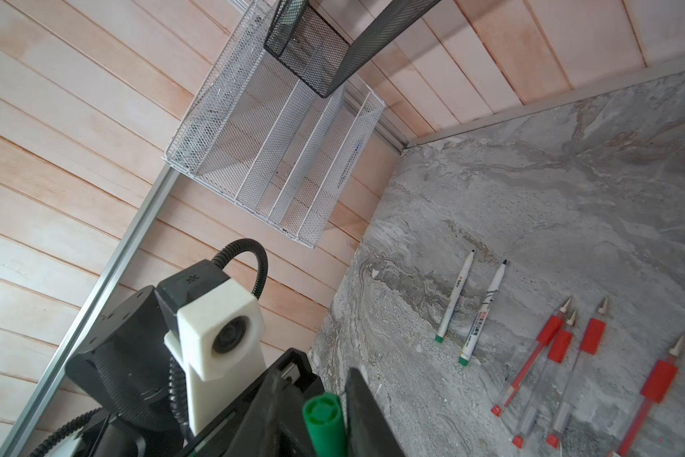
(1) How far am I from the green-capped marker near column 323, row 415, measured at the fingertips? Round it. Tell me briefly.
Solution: The green-capped marker near column 323, row 415 lies roughly 1 inch from the fingertips.
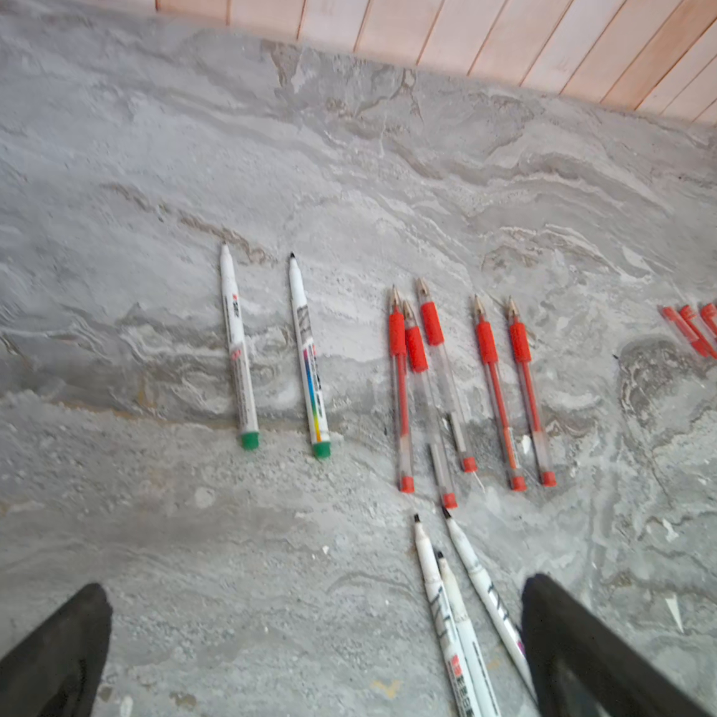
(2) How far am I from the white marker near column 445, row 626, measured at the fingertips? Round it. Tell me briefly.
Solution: The white marker near column 445, row 626 lies roughly 7 inches from the fingertips.
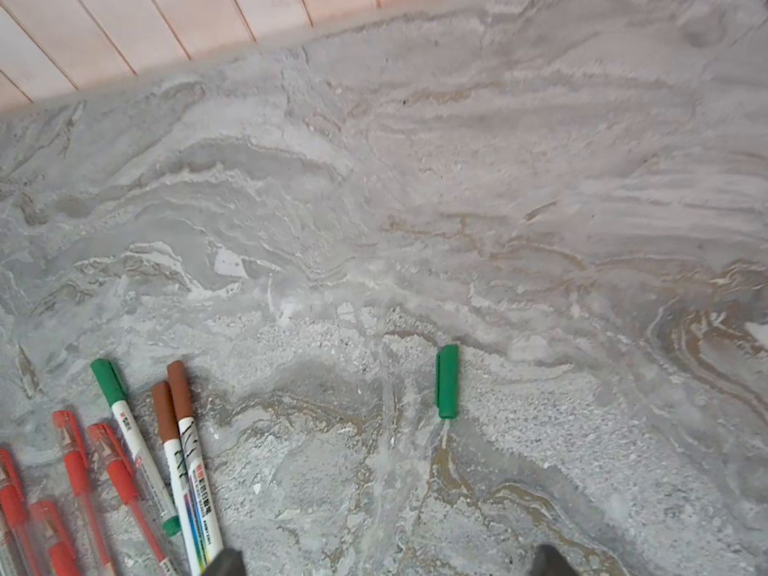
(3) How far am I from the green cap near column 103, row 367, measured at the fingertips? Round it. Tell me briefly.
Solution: The green cap near column 103, row 367 lies roughly 13 inches from the fingertips.
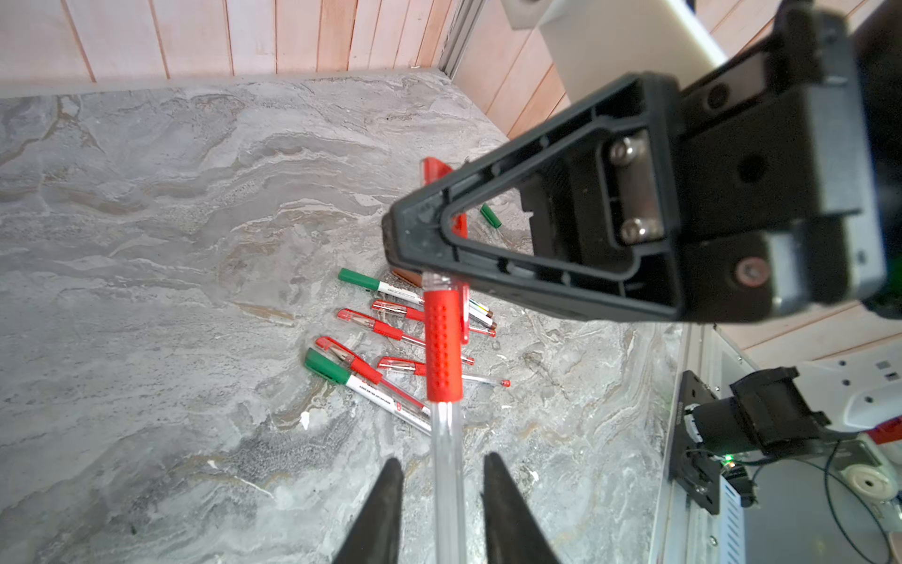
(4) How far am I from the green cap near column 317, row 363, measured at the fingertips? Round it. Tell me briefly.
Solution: The green cap near column 317, row 363 lies roughly 8 inches from the fingertips.
